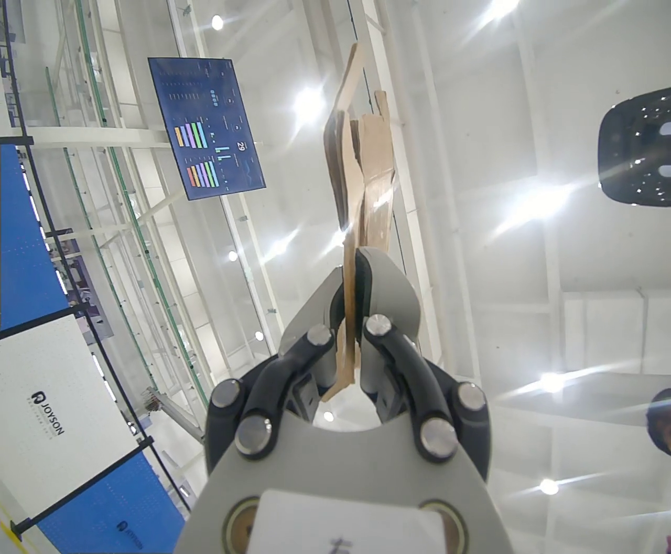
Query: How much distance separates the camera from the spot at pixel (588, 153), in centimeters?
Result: 296 centimetres
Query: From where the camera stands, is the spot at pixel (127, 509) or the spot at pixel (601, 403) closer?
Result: the spot at pixel (127, 509)
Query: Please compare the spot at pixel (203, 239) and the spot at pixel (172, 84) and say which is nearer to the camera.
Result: the spot at pixel (172, 84)
